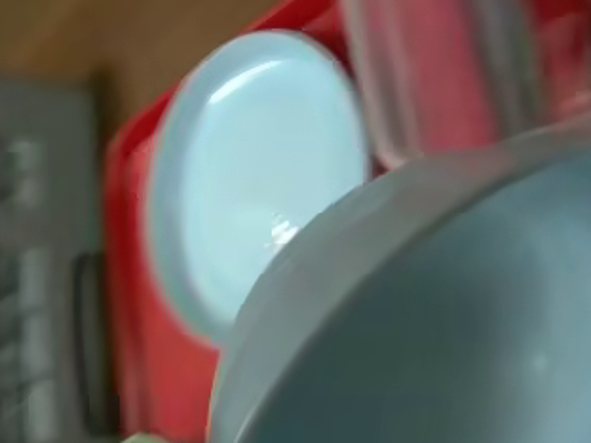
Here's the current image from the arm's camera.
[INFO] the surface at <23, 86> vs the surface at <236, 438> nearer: The surface at <236, 438>
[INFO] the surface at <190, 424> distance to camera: 40.4cm
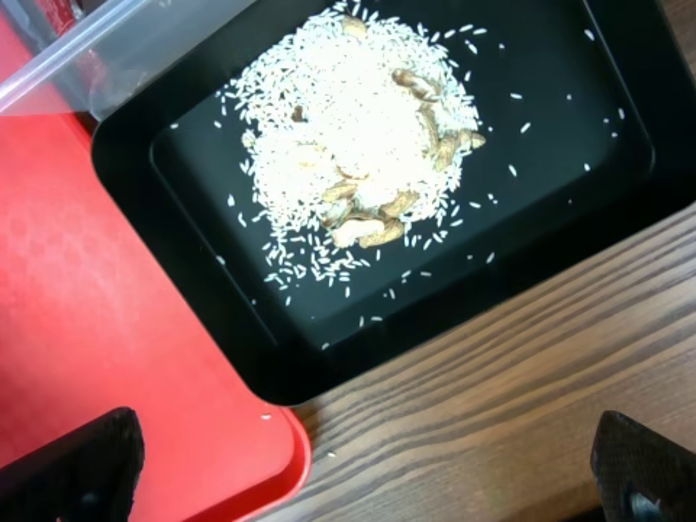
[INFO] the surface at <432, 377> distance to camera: 30.0cm
